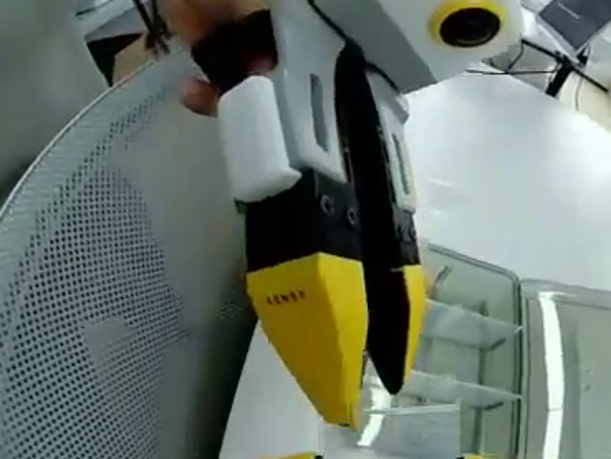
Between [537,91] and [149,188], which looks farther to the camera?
[537,91]

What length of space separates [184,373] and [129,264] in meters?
0.086

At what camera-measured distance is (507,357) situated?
0.716 ft

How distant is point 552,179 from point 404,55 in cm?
44.7

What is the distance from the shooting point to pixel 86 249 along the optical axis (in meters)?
0.175

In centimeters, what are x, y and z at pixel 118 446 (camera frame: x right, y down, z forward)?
(-11.9, 11.6, 15.6)

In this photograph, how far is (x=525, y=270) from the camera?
0.314m

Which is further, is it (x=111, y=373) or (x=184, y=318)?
(x=184, y=318)

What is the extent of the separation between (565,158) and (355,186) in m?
0.555

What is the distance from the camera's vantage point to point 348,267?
87 millimetres

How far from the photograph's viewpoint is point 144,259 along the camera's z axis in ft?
0.704

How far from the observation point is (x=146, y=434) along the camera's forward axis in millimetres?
179

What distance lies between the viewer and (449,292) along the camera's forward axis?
0.288m

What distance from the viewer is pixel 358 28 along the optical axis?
10.7 cm

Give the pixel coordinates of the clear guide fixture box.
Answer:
[474,338]

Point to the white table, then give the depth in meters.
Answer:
(565, 164), 0.463 meters

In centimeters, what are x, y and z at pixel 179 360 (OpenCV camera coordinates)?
(-9.2, 8.6, 22.3)

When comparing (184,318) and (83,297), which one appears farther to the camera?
(184,318)

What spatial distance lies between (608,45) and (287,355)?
2518mm
